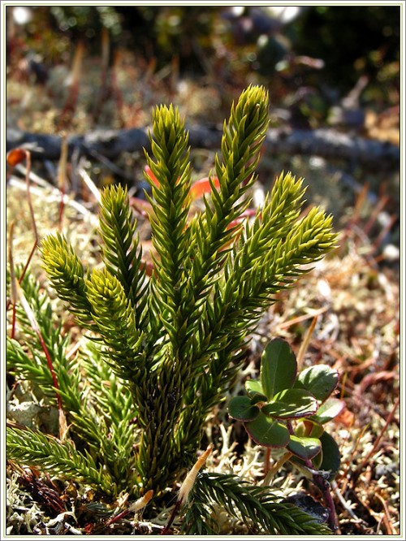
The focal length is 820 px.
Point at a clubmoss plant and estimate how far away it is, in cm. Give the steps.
Location: (174, 313)
Edge pixels: (109, 492), (255, 86)
Size in the image = √((255 - 109)² + (492 - 86)²) = 431 px
Real size ≈ 8.7 cm
Distance from the camera = focal length · real size / size in the image = 820 · 8.7 / 431 = 16.6 cm
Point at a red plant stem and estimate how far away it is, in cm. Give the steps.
Location: (30, 210)
Edge pixels: (20, 282), (27, 150)
Size in the image = √((27 - 20)² + (282 - 150)²) = 132 px
Real size ≈ 3.4 cm
Distance from the camera = focal length · real size / size in the image = 820 · 3.4 / 132 = 21.1 cm
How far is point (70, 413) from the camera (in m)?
0.184
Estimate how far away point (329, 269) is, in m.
0.271
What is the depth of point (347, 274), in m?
0.270
